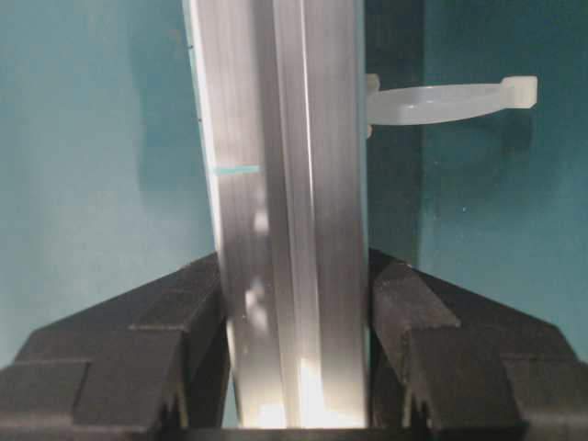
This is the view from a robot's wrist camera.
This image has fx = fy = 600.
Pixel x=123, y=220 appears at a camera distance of 18.5 cm.
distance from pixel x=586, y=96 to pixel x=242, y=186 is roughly 11.6 cm
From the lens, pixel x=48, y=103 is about 17.1 cm away.
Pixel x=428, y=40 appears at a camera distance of 16.4 cm.
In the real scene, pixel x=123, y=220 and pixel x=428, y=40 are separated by 10.4 cm, point to point.
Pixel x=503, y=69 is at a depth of 16.8 cm.
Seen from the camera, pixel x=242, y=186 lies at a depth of 11.0 cm.
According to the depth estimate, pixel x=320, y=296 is 11.6 cm from the camera.
